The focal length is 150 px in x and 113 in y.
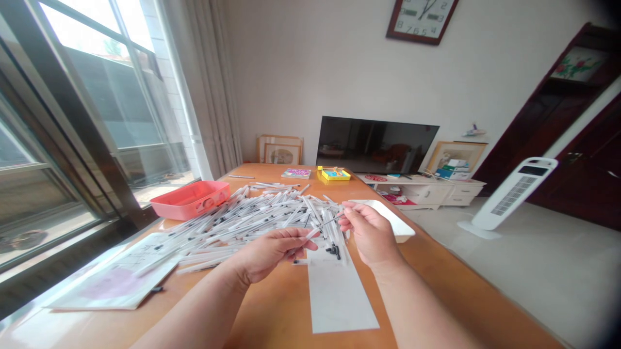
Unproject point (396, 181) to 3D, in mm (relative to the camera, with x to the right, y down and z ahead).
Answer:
(993, 39, 1820)

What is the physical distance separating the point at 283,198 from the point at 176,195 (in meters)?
0.37

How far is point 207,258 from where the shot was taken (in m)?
0.34

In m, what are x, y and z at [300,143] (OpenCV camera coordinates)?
(-0.132, -0.540, 1.768)

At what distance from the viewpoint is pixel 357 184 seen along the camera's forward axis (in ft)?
2.95

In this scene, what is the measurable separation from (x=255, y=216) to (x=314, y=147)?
137.5 cm

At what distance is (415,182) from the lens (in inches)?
75.32

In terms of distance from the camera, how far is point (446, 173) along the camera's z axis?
214.7 centimetres

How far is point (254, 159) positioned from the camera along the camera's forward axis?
181.7cm

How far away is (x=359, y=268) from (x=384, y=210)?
0.828 ft

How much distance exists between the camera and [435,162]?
218.4cm

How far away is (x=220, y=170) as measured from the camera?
119.1cm

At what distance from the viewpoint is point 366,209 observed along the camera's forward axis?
0.965 feet

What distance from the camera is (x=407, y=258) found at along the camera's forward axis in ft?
1.21

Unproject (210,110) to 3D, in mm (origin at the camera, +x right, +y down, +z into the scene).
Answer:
(-641, -576, 979)
